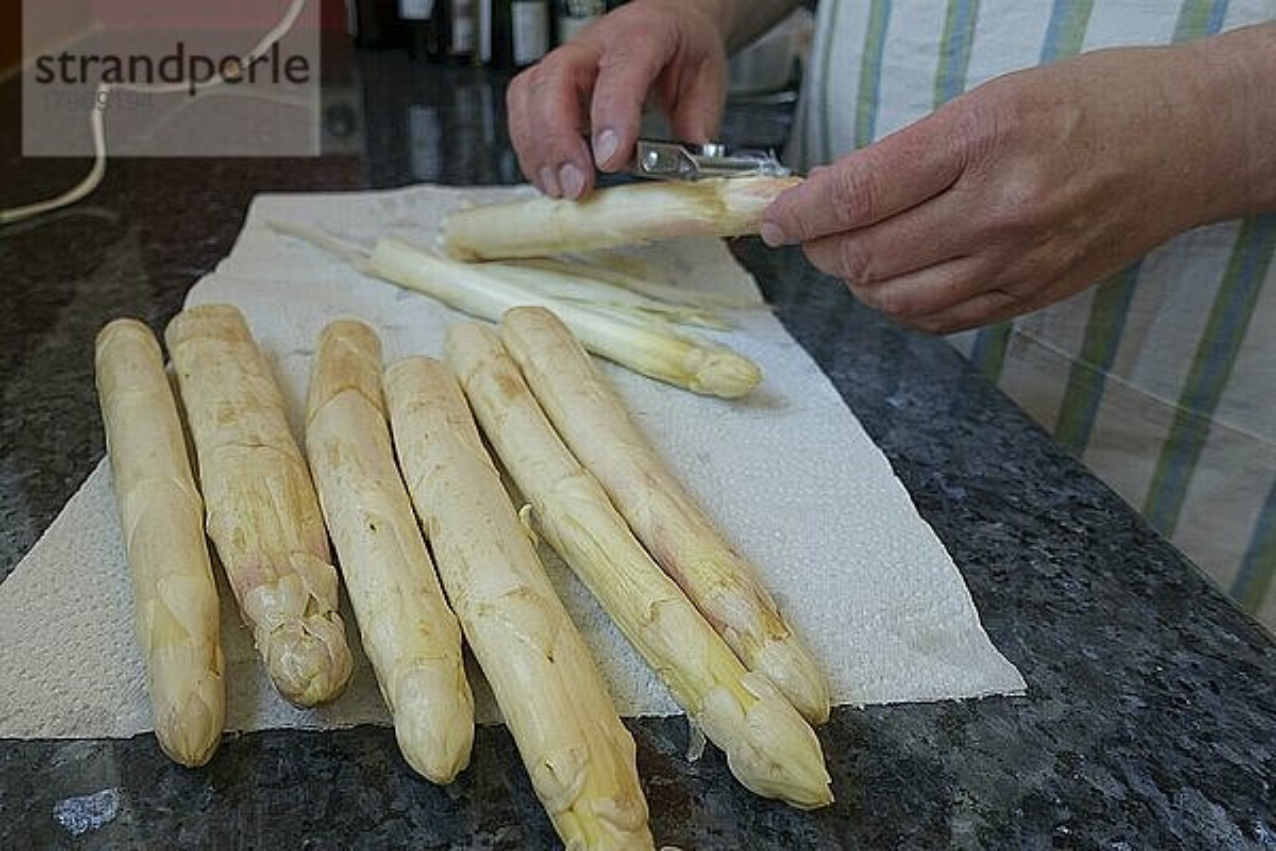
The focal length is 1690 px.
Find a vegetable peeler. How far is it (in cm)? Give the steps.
Position in the image: (700, 162)
Opposite edges: (634, 158), (787, 169)
Size in the image = sqrt((787 - 634)^2 + (169 - 158)^2) = 153 px
Actual size ≈ 6.5 cm
Depth = focal length * actual size / size in the image = 1690 * 6.5 / 153 = 71.8 cm
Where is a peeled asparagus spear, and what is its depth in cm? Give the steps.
Position in the image: (636, 583)
Opposite edges: (449, 332), (811, 805)
Size in the image = sqrt((811 - 449)^2 + (805 - 332)^2) = 596 px
Actual size ≈ 18.9 cm
Depth = focal length * actual size / size in the image = 1690 * 18.9 / 596 = 53.6 cm
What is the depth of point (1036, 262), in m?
0.635
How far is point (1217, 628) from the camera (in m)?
0.566
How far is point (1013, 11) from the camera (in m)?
0.721
